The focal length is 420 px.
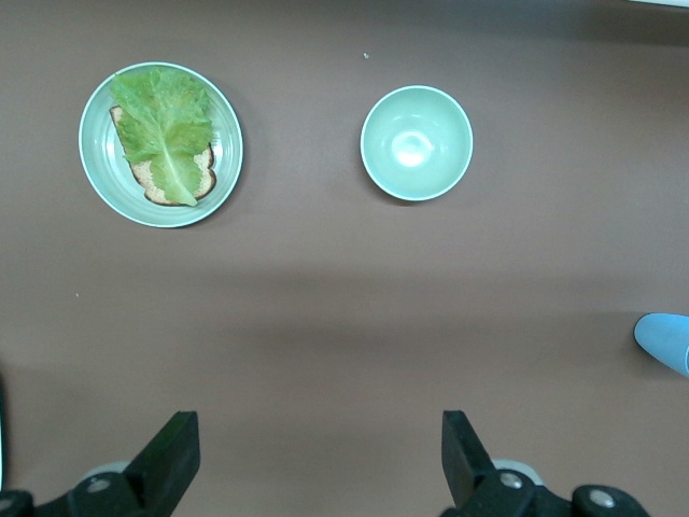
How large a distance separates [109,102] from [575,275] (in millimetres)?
654

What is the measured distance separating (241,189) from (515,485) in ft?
1.664

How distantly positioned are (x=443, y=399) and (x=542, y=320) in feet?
0.591

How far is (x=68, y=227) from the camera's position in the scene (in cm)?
54.7

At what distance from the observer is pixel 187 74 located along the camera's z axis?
50.2 centimetres

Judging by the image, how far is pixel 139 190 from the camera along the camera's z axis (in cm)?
53.2

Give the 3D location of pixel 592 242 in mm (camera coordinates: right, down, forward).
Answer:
(342, -28, 578)

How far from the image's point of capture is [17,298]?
0.557m

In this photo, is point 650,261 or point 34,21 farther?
point 650,261

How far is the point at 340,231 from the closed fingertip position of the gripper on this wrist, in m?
0.412

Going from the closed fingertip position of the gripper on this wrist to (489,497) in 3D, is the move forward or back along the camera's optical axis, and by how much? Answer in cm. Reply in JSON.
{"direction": "back", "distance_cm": 6.6}

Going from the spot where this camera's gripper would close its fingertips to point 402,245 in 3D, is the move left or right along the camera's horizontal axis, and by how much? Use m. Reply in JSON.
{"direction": "right", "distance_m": 0.084}

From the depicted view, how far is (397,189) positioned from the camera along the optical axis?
530mm

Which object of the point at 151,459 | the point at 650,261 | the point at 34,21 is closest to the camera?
the point at 151,459

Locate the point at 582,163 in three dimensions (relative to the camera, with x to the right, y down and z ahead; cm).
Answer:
(31.9, -13.6, 56.2)

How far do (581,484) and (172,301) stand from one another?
66.1 centimetres

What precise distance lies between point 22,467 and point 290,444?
1.247 ft

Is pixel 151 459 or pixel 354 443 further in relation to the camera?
pixel 354 443

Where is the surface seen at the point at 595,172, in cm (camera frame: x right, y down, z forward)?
(33.8, -12.3, 56.5)

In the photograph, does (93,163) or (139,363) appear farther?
(139,363)

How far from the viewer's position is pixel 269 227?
558 mm

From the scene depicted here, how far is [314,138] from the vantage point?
54.5 centimetres

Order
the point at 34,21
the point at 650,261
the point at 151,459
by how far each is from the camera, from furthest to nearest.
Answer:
the point at 650,261
the point at 34,21
the point at 151,459

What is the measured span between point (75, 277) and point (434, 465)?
0.570 metres

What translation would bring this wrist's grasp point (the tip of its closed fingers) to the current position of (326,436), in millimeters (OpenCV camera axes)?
(-20, 188, 437)

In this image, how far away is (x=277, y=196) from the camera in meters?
0.553

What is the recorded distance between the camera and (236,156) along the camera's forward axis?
52.9cm
